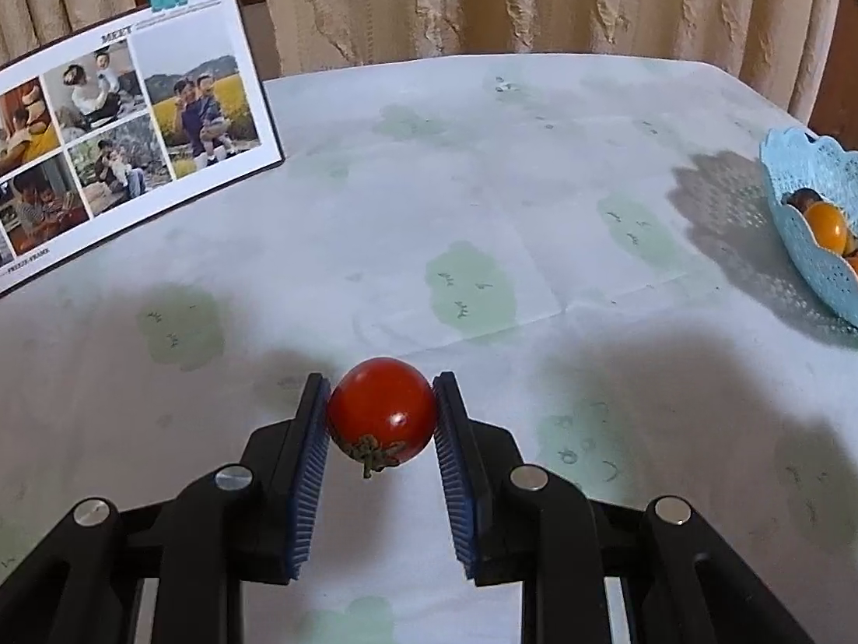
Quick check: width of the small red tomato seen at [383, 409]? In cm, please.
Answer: Approximately 2.8 cm
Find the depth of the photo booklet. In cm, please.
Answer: Approximately 28.4 cm
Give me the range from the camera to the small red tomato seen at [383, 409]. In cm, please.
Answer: Approximately 11.0 cm
